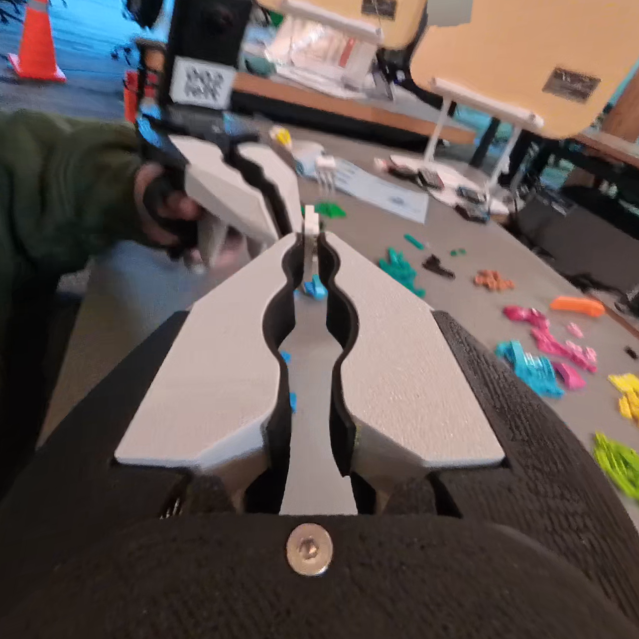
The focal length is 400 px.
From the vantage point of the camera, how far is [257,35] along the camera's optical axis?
1294 millimetres

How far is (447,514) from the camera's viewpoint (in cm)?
6.4

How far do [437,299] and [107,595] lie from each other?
407 millimetres

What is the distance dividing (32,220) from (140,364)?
259 mm

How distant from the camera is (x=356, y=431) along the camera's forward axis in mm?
73

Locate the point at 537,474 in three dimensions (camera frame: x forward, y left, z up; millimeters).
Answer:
(66, -34, -23)

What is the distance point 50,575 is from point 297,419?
211 millimetres

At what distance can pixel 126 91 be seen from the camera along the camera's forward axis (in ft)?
7.448

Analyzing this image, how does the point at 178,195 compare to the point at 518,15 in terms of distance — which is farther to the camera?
the point at 518,15

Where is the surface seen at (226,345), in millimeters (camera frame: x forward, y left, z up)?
(87, 20, -5)

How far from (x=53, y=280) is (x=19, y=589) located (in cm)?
31.8

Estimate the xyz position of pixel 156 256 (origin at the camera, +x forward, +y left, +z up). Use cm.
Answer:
(34.3, 14.3, 5.7)

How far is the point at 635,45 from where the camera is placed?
0.547 meters

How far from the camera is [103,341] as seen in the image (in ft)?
0.863

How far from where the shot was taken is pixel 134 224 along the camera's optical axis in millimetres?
285

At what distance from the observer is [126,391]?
7.8cm

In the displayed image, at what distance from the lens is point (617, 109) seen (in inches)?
96.54

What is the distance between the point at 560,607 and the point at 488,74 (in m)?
0.803
